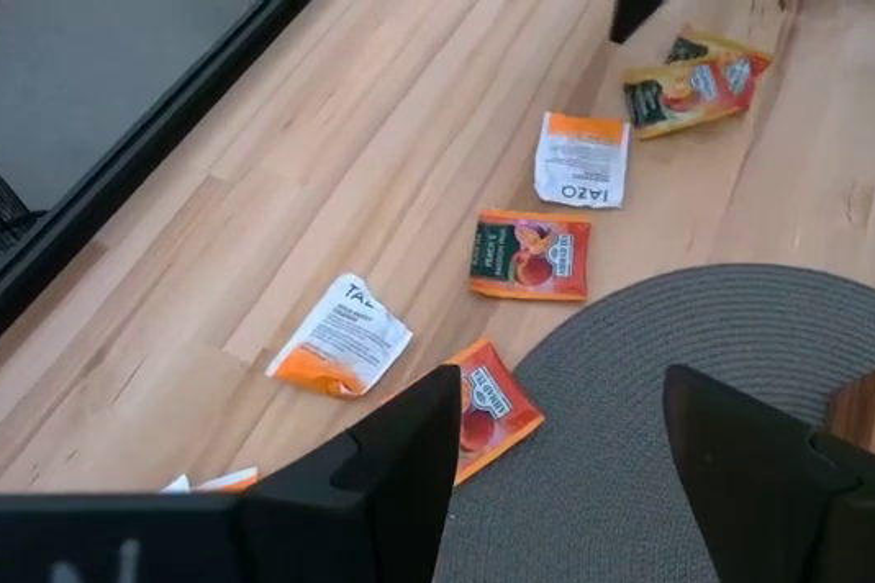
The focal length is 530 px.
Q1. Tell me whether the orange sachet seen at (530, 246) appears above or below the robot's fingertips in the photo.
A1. above

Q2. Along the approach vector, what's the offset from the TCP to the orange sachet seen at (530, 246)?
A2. 245mm

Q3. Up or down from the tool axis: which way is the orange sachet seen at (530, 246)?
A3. down

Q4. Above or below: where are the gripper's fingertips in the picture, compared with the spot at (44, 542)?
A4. above

